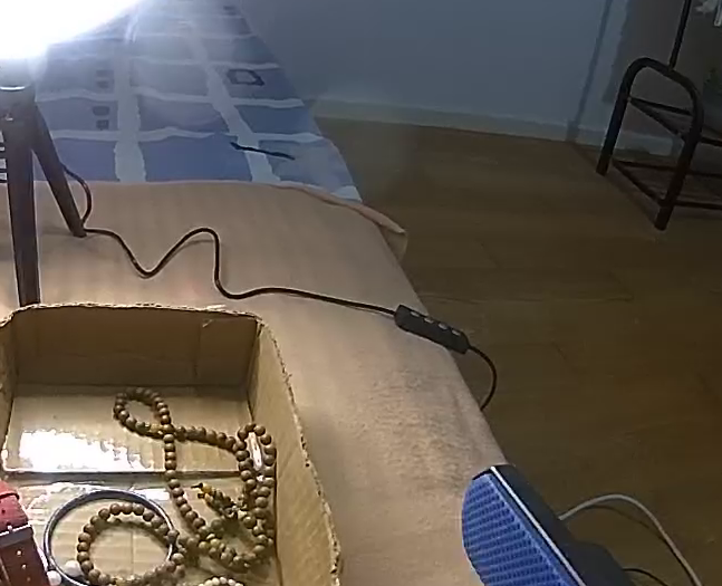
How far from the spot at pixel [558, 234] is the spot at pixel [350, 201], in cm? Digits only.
97.5
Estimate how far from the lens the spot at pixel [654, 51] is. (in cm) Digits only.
210.1
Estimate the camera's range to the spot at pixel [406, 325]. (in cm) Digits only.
58.0
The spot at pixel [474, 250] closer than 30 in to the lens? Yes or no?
No.
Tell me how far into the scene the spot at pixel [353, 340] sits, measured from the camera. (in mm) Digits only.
543
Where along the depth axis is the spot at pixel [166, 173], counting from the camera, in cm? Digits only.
73.6
